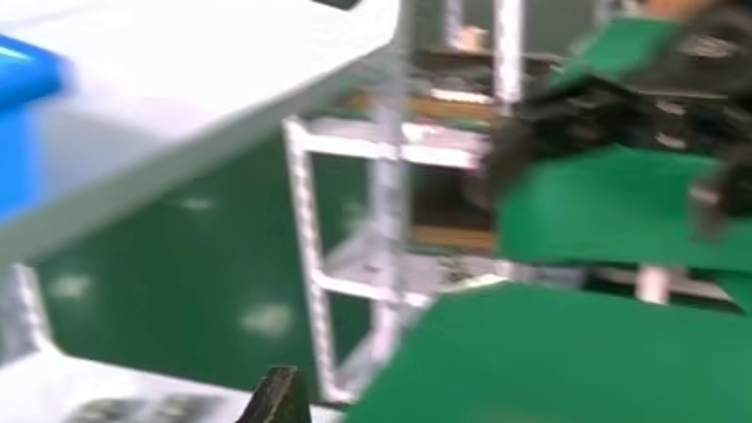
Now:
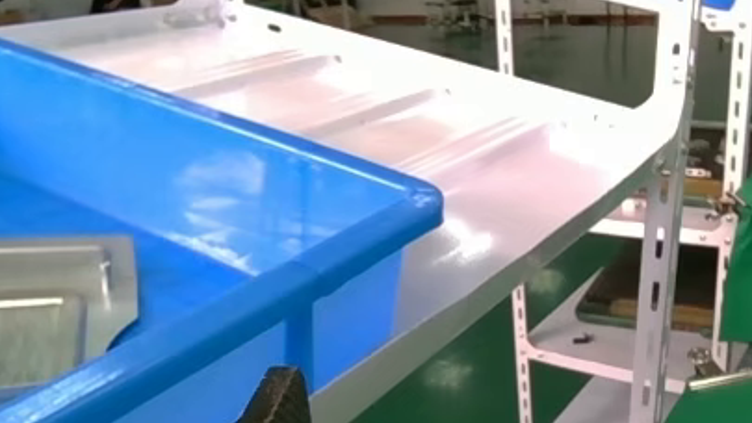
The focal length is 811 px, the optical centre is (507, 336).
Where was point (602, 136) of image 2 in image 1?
[316, 38]
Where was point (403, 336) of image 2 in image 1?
[40, 208]
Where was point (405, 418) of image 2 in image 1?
[202, 356]
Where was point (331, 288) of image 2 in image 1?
out of view
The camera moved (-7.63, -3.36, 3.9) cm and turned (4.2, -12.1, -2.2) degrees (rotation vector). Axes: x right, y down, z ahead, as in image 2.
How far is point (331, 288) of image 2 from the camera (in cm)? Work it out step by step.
Match in image 1: out of view, so can't triangulate
Depth ≈ 27.0 cm
